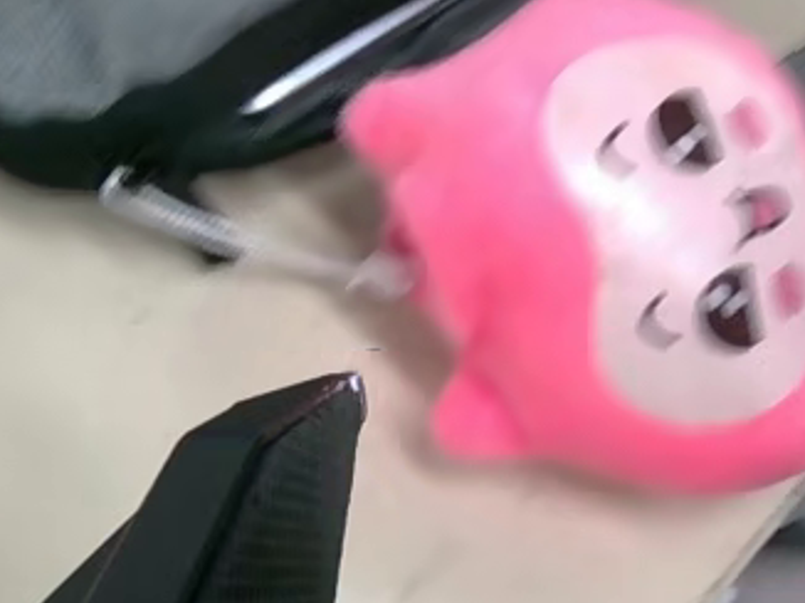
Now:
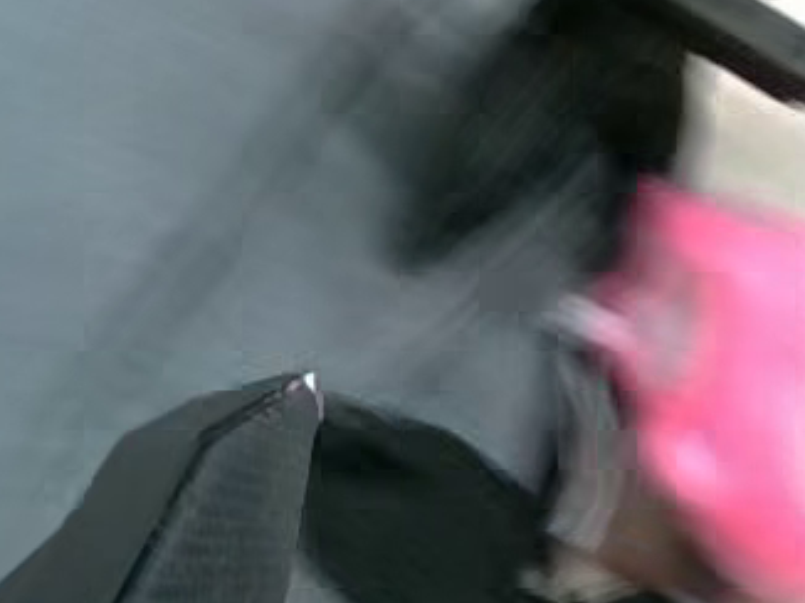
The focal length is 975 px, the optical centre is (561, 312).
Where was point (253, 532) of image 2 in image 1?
on the gripper
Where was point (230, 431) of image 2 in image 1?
on the gripper
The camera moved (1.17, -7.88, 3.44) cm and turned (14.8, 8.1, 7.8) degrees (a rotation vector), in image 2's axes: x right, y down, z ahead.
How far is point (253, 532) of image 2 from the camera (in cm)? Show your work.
Same point in image 1: it moves with the camera, so can't triangulate
Depth ~ 8.3 cm
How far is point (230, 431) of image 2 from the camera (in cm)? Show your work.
Same point in image 1: it moves with the camera, so can't triangulate
Depth ~ 7.9 cm
